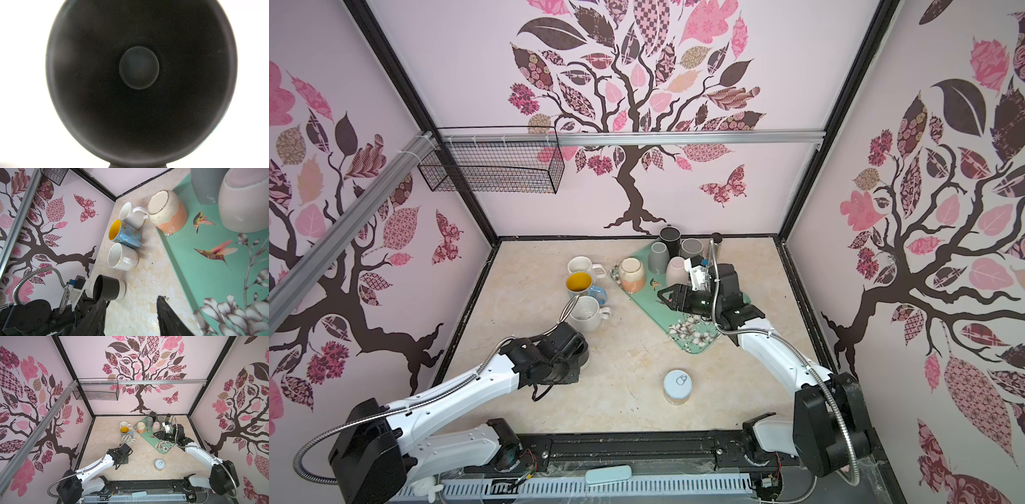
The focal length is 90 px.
Tool tip moves 300mm along its heading. Still short of the black mug at pixel 108,288 afterwards?
=> No
On which side, left or right, of the fingers is the black mug at pixel 108,288?
=> Left
How far laterally do the gripper fingers have to travel to be aligned with the tray at pixel 203,272 in mm?
=> Right: 168mm
How far must I push the gripper forward so the fingertips line up with the tray at pixel 203,272 in mm?
=> 102mm
